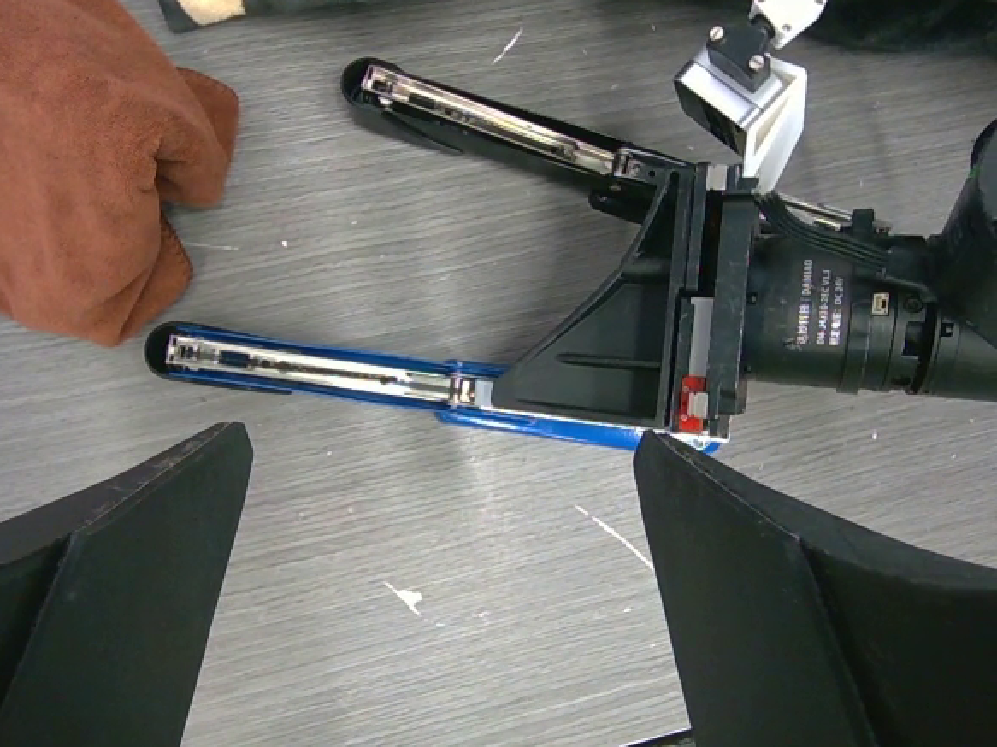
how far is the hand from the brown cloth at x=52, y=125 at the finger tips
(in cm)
20
